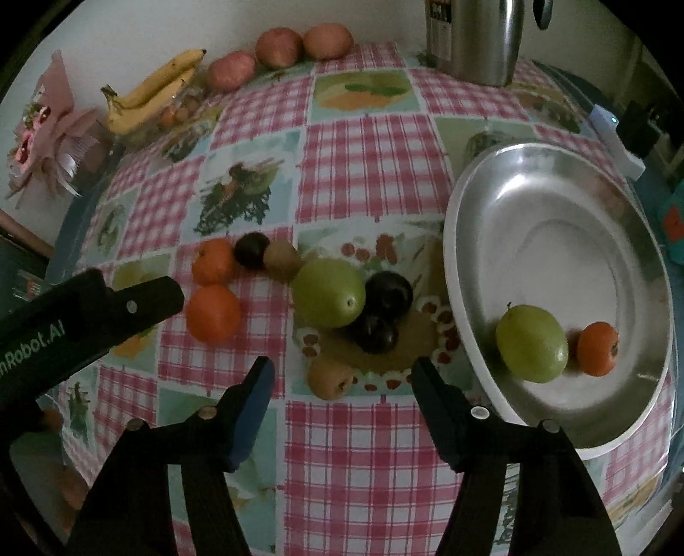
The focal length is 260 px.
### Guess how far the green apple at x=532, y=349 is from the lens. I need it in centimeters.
10.6 cm

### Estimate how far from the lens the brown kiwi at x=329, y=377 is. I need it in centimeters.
13.4 cm

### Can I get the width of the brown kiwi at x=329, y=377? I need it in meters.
0.024 m

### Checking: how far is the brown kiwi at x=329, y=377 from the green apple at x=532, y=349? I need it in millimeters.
109 mm

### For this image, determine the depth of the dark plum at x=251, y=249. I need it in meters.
0.170 m

